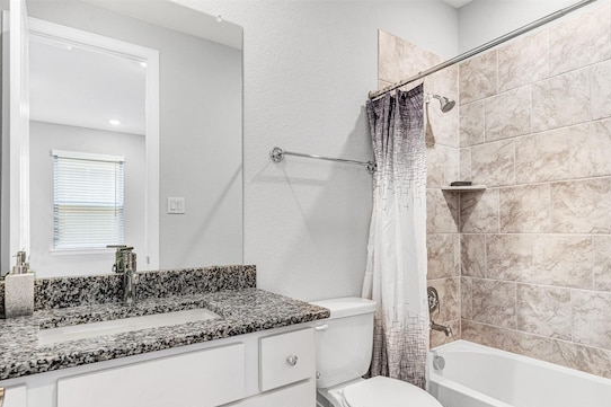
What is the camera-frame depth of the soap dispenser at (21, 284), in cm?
113.3
